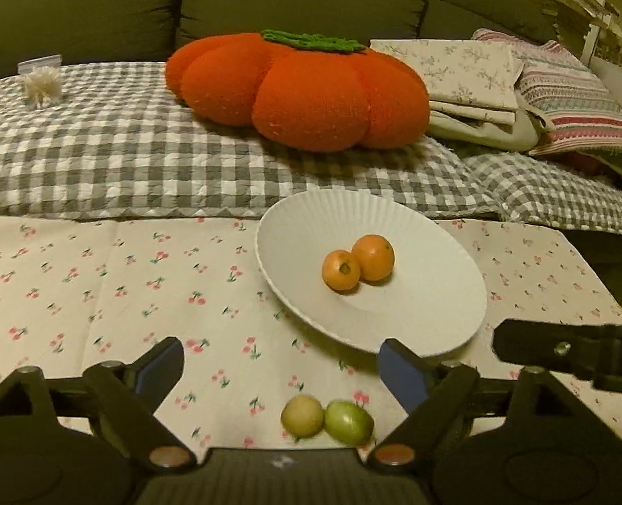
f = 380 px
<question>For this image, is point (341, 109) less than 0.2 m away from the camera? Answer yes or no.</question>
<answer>No.</answer>
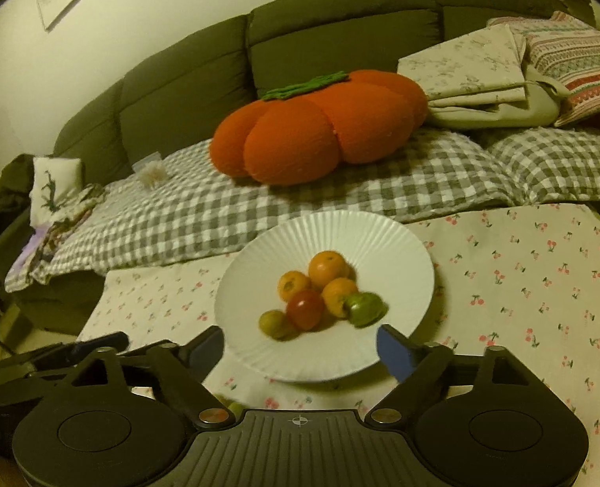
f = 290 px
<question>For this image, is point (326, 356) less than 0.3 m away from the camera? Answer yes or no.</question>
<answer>Yes.</answer>
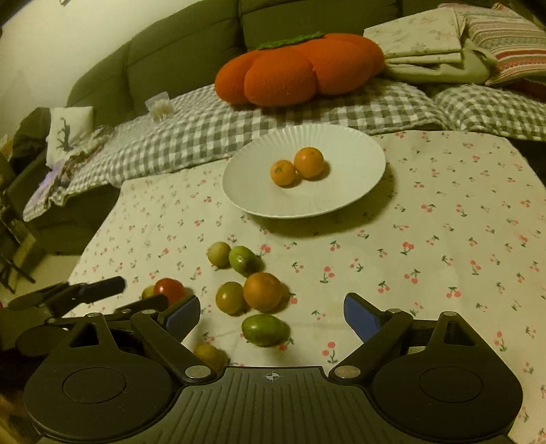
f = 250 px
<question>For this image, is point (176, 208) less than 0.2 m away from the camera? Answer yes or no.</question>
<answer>No.</answer>
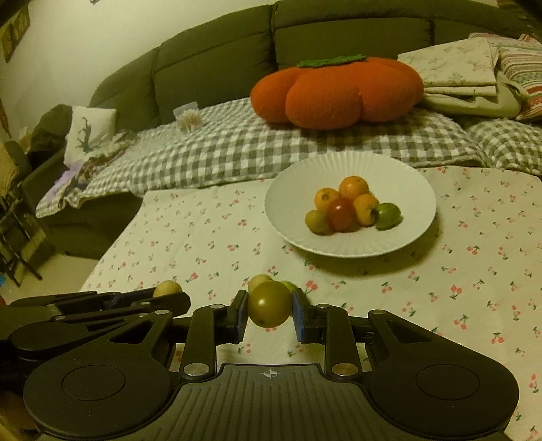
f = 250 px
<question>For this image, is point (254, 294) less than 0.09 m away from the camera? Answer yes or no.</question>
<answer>No.</answer>
